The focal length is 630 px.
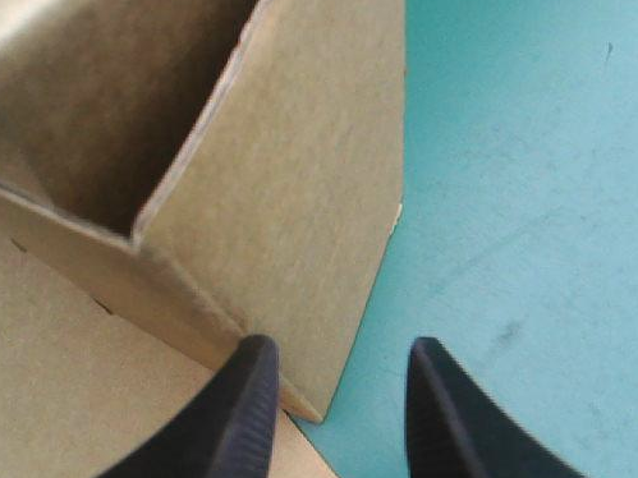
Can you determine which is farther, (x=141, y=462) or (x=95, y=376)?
(x=95, y=376)

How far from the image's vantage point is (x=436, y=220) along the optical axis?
10.57 inches

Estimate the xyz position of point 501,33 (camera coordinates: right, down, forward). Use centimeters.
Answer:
(8.8, -9.8, 29.9)

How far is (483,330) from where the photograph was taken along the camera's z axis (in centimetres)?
25.0

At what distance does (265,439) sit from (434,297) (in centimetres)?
15.8

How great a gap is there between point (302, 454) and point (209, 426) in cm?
16.3

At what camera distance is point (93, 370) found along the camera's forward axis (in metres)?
0.258

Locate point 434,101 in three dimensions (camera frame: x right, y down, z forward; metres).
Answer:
(0.053, -0.064, 0.289)

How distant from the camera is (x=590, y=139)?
275 mm

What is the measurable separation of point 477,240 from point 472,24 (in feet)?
0.367

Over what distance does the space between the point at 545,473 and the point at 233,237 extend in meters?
0.058

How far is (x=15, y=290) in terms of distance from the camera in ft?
0.899

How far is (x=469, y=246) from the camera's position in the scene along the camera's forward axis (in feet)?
0.864

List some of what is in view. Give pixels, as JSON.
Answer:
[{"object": "brown box", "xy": [272, 168]}]

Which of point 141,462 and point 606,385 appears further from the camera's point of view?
point 606,385

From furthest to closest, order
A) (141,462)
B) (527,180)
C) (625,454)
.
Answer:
(527,180) > (625,454) > (141,462)

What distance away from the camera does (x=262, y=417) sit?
10.5 cm

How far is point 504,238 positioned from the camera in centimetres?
26.3
